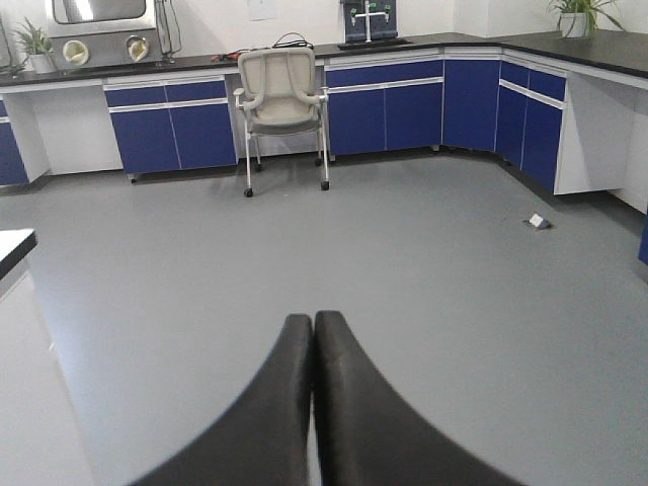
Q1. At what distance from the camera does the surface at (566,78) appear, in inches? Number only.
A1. 91.5

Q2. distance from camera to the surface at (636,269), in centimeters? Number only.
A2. 198.8

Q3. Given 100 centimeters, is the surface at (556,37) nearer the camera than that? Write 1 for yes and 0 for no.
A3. 0

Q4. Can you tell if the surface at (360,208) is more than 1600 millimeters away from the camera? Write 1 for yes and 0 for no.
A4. 1

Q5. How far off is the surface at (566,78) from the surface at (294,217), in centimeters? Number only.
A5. 149.9

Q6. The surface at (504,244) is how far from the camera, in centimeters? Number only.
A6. 226.5

